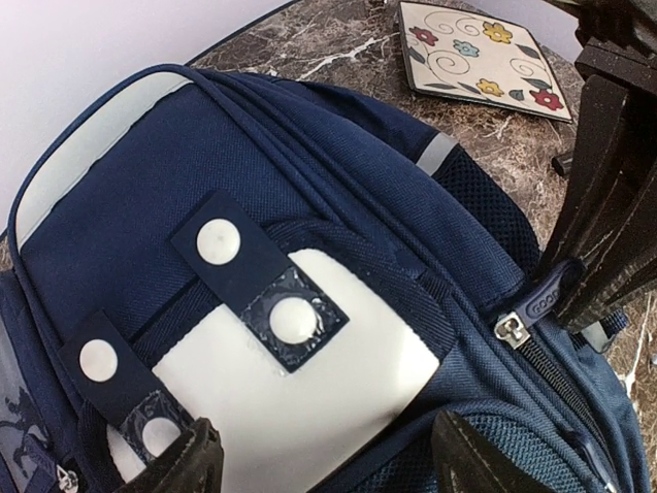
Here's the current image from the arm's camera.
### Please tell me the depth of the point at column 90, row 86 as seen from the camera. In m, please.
0.31 m.

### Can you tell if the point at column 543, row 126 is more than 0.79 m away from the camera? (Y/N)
N.

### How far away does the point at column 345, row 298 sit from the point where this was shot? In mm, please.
108 mm.

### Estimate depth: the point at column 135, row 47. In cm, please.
32 cm.

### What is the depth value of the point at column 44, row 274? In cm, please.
11 cm.

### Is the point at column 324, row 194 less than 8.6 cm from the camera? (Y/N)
N.

